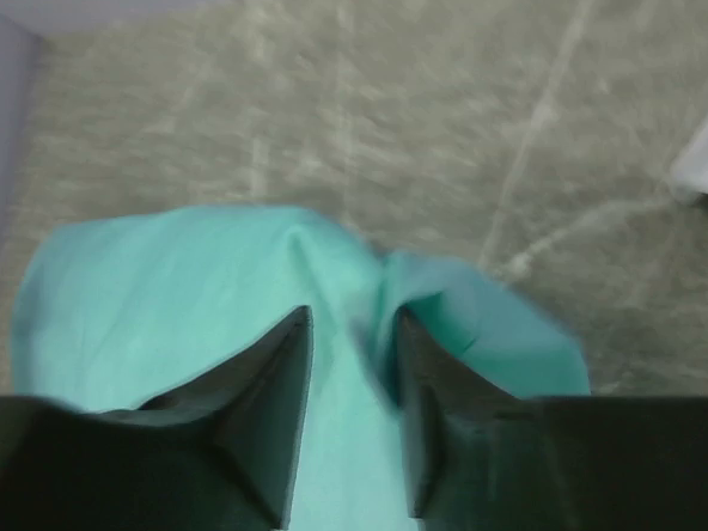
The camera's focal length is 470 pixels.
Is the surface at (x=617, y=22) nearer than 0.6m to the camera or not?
Yes

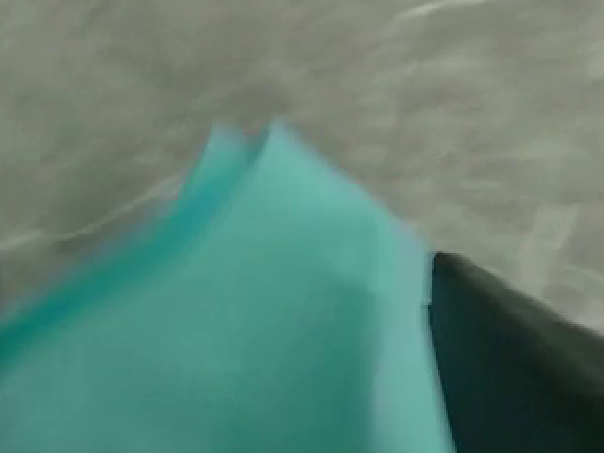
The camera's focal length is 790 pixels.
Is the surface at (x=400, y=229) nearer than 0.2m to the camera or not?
No

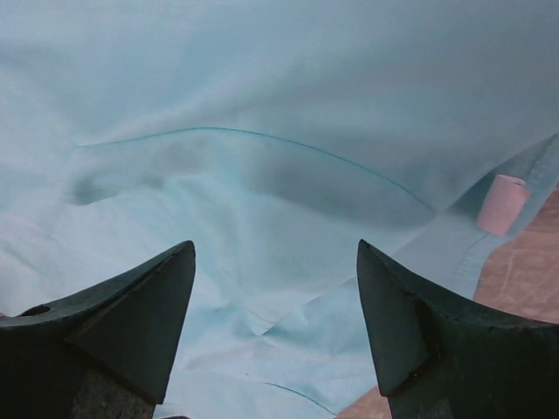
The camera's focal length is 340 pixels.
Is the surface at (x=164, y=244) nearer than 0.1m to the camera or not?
No

